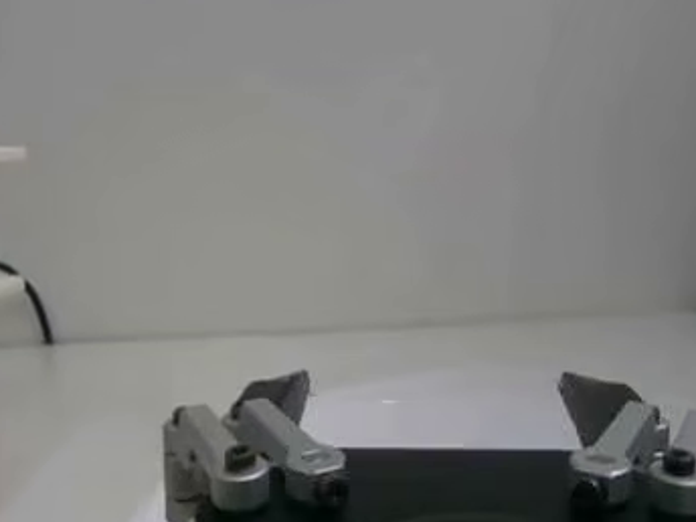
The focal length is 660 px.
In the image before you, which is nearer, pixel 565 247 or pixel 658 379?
pixel 658 379

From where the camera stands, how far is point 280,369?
565mm

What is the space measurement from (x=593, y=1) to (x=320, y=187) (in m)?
0.310

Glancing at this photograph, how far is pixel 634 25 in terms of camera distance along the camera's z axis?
1.939 ft

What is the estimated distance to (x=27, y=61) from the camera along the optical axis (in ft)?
2.028

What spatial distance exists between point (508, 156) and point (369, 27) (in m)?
0.178

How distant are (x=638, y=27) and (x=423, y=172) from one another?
244 millimetres

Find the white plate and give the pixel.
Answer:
(440, 401)

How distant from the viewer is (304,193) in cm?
63.6

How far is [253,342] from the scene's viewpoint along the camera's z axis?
64.0cm

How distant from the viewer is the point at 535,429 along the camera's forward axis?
1.354 ft

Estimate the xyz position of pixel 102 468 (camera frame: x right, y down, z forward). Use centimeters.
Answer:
(-14.8, 12.5, 42.1)

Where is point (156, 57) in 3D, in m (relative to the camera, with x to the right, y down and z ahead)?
(-0.173, -0.186, 0.611)

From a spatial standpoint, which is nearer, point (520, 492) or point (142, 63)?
point (520, 492)

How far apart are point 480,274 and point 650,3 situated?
0.303 meters

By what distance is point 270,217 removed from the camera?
643 mm

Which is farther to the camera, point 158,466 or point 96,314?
point 96,314

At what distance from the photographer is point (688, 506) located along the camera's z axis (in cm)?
13.6
